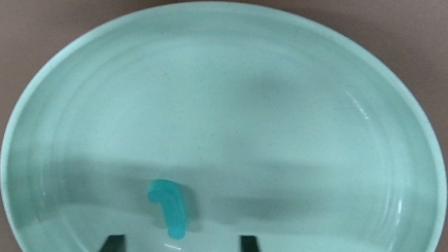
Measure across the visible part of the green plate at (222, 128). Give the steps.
Physical span: about 18.7 cm
Edges: (4, 209), (432, 129)
Span in pixels = sqrt((432 - 4)^2 + (209 - 129)^2) = 435 px
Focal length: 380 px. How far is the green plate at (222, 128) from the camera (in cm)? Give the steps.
Depth = focal length * physical span / span in pixels = 380 * 18.7 / 435 = 16.3 cm
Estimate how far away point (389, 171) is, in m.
0.167
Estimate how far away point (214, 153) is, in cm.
18.1
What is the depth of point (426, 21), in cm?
15.1
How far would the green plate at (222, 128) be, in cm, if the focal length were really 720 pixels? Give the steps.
Depth = focal length * physical span / span in pixels = 720 * 18.7 / 435 = 31.0 cm
